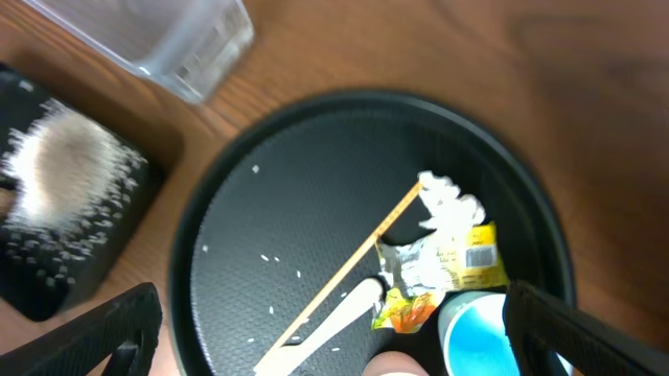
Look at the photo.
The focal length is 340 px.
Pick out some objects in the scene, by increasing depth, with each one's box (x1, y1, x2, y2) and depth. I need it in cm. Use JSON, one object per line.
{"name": "blue and white cup", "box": [438, 291, 520, 376], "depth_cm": 23.9}
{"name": "crumpled white tissue", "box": [418, 171, 485, 235], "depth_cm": 27.9}
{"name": "yellow snack wrapper", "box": [372, 224, 509, 333], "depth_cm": 28.3}
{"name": "clear plastic container", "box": [24, 0, 253, 103], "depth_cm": 28.7}
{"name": "white plastic spoon", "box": [254, 278, 383, 376], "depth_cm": 31.3}
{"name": "round black tray", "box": [170, 91, 575, 376], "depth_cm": 33.6}
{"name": "black tray", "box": [0, 63, 162, 322], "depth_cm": 35.3}

